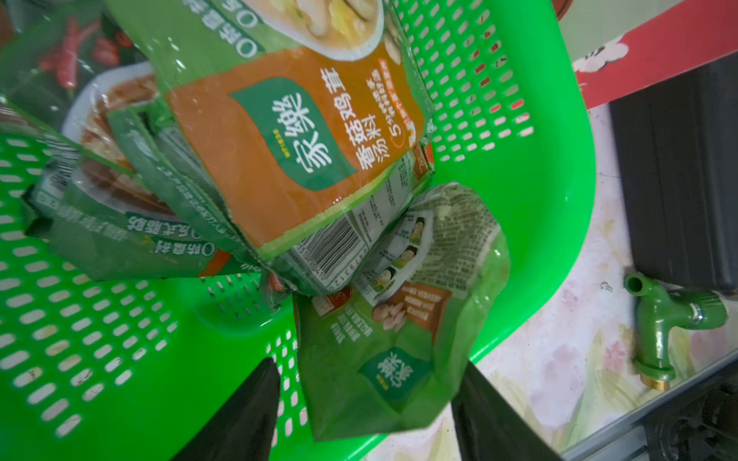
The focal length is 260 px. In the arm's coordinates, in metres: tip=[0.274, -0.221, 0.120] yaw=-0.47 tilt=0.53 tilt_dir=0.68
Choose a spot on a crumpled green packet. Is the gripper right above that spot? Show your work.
Crumpled green packet: at (399, 319)
Spot straight below the gripper: (364, 370)
Error right in the image: about 0.018 m
Error up in the image: about 0.014 m
Image right, in the arm's axes = (cos(yaw), sin(yaw)) = (cos(-0.47), sin(-0.47)) = (0.892, -0.453)
Image up, in the arm's axes = (-sin(yaw), cos(yaw)) = (0.453, 0.892)
Move = error right * image right + error up * image up = 0.018 * (0.892, -0.453) + 0.014 * (0.453, 0.892) = (0.022, 0.004) m
Target = tip + move = (0.274, -0.221) + (0.022, 0.004) = (0.296, -0.217) m
Distance to move = sqrt(0.022^2 + 0.004^2) = 0.022 m
Lined up (within 0.02 m)? 0.022 >= 0.02, so no
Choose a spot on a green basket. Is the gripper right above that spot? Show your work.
Green basket: at (539, 199)
Spot straight below the gripper: (364, 370)
Error right in the image: about 0.097 m
Error up in the image: about 0.063 m
Image right, in the arm's axes = (cos(yaw), sin(yaw)) = (cos(-0.47), sin(-0.47)) = (0.892, -0.453)
Image up, in the arm's axes = (-sin(yaw), cos(yaw)) = (0.453, 0.892)
Move = error right * image right + error up * image up = 0.097 * (0.892, -0.453) + 0.063 * (0.453, 0.892) = (0.115, 0.012) m
Target = tip + move = (0.274, -0.221) + (0.115, 0.012) = (0.389, -0.209) m
Distance to move = sqrt(0.115^2 + 0.012^2) = 0.116 m
Lined up (within 0.02 m)? 0.116 >= 0.02, so no
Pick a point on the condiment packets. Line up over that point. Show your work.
Condiment packets: at (295, 160)
Spot straight below the gripper: (364, 370)
Error right in the image: about -0.025 m
Error up in the image: about 0.075 m
Image right, in the arm's axes = (cos(yaw), sin(yaw)) = (cos(-0.47), sin(-0.47)) = (0.892, -0.453)
Image up, in the arm's axes = (-sin(yaw), cos(yaw)) = (0.453, 0.892)
Move = error right * image right + error up * image up = -0.025 * (0.892, -0.453) + 0.075 * (0.453, 0.892) = (0.012, 0.078) m
Target = tip + move = (0.274, -0.221) + (0.012, 0.078) = (0.286, -0.143) m
Distance to move = sqrt(0.012^2 + 0.078^2) = 0.079 m
Lined up before the move (within 0.02 m)? 0.079 >= 0.02, so no
